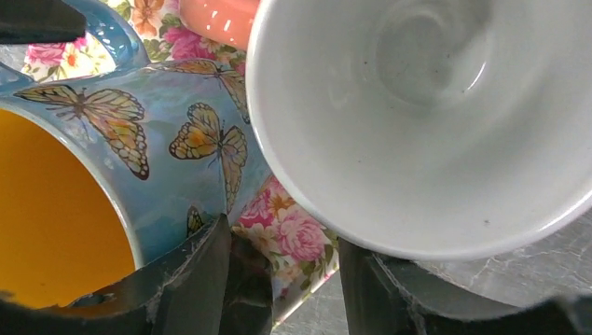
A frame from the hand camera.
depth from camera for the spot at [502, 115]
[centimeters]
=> 13.3 cm
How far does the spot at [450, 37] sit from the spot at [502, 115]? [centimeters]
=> 5.0 cm
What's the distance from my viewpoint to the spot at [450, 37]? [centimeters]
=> 16.7 cm
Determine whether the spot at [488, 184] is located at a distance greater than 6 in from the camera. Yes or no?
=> No
